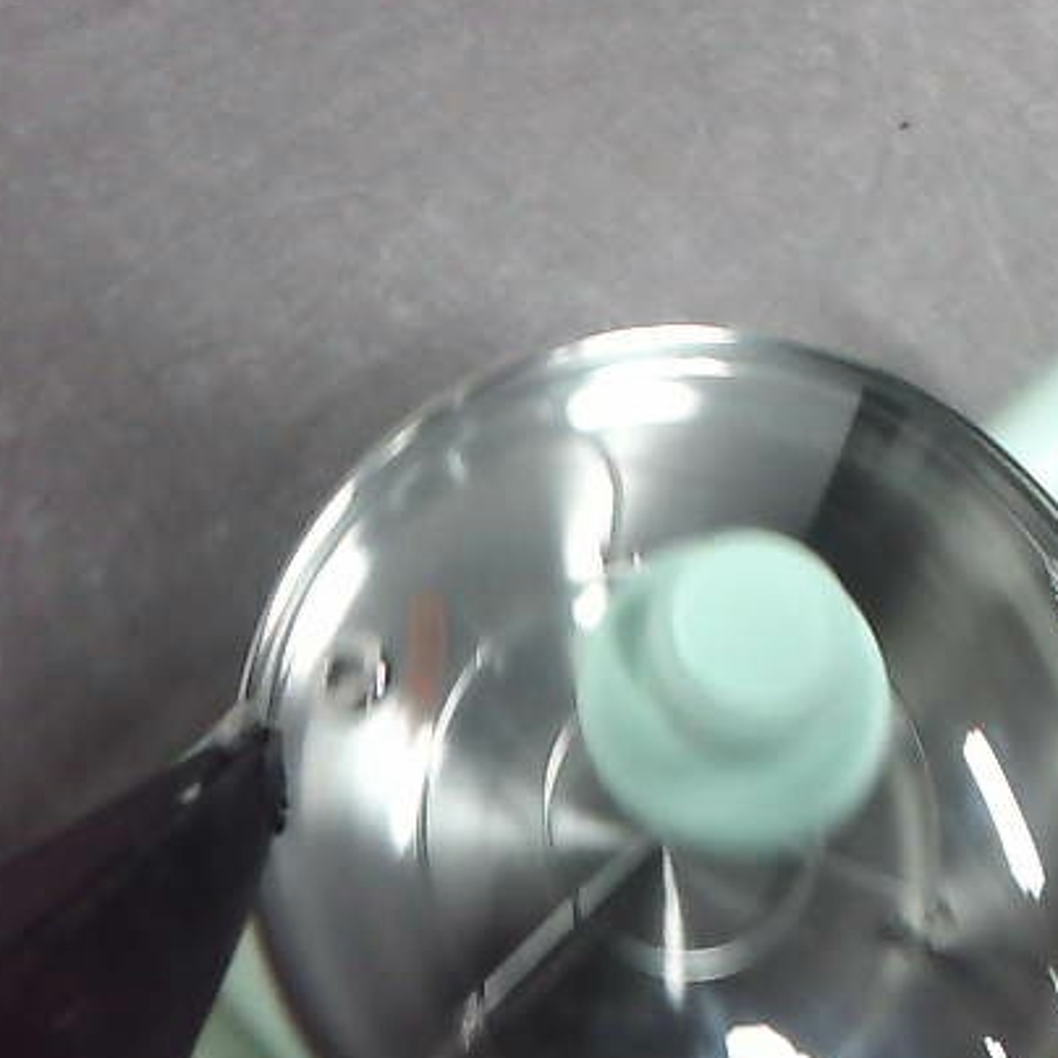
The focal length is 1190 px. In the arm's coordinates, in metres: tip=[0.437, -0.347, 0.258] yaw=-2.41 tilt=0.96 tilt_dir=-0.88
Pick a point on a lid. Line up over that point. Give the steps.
Lid: pixel (462, 629)
Where the gripper would land: (667, 986)
Gap right in the picture ≈ -0.039 m
Gap up in the picture ≈ 0.057 m
Picture right, in the arm's axes = (cos(yaw), sin(yaw)) = (cos(-2.41), sin(-2.41)) = (-0.744, -0.668)
Picture up, in the arm's axes = (-sin(yaw), cos(yaw)) = (0.668, -0.744)
Move = gap right * picture right + gap up * picture up = -0.039 * (-0.744, -0.668) + 0.057 * (0.668, -0.744) = (0.067, -0.016) m
Goal = tip + move = (0.437, -0.347) + (0.067, -0.016) = (0.504, -0.363) m
Length of the move = sqrt(0.067^2 + (-0.016)^2) = 0.069 m
Lined up before the move (within 0.02 m)? 0.069 >= 0.02, so no
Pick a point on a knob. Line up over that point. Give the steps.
Knob: pixel (734, 684)
Where the gripper would land: (667, 986)
Gap right in the picture ≈ 0.007 m
Gap up in the picture ≈ 0.022 m
Picture right, in the arm's axes = (cos(yaw), sin(yaw)) = (cos(-2.41), sin(-2.41)) = (-0.744, -0.668)
Picture up, in the arm's axes = (-sin(yaw), cos(yaw)) = (0.668, -0.744)
Move = gap right * picture right + gap up * picture up = 0.007 * (-0.744, -0.668) + 0.022 * (0.668, -0.744) = (0.009, -0.021) m
Goal = tip + move = (0.437, -0.347) + (0.009, -0.021) = (0.446, -0.368) m
Length of the move = sqrt(0.009^2 + (-0.021)^2) = 0.023 m
Lined up before the move (within 0.02 m)? 0.023 >= 0.02, so no
